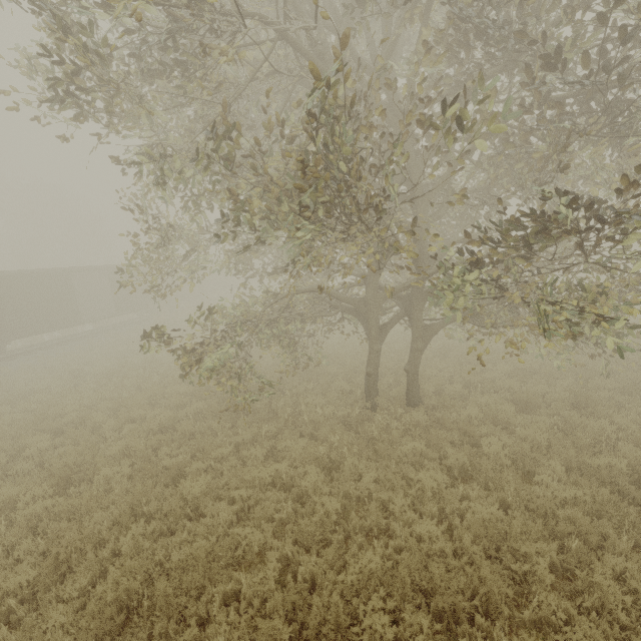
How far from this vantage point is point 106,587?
5133mm

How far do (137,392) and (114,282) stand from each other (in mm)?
15577

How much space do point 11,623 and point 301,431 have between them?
625 cm

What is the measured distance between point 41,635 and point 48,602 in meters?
0.78

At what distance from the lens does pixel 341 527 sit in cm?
609

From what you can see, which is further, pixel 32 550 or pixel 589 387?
pixel 589 387

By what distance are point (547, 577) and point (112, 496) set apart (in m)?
8.11

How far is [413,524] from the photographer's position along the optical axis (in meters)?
5.84

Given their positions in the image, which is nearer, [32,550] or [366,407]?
[32,550]

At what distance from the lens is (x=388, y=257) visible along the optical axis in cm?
724

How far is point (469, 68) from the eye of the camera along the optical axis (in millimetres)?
6559

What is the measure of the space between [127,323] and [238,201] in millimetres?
27119

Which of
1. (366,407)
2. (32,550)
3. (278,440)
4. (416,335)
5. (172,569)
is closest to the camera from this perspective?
(172,569)

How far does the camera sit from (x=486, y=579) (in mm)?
4520

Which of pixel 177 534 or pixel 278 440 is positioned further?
pixel 278 440

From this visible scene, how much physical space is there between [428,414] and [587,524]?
467 cm

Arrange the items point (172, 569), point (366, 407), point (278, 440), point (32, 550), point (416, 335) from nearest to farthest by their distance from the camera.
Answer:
point (172, 569)
point (32, 550)
point (278, 440)
point (416, 335)
point (366, 407)

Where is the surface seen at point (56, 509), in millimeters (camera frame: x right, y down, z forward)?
(-5420, 3877, 6582)

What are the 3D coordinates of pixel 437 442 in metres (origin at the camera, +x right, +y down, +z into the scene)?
(2.85, 2.98, 7.84)

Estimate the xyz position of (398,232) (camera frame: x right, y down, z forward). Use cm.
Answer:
(105, -118, 432)

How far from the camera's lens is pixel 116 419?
411 inches

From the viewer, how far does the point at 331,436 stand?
8.78 meters

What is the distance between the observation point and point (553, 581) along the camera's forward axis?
14.6 ft
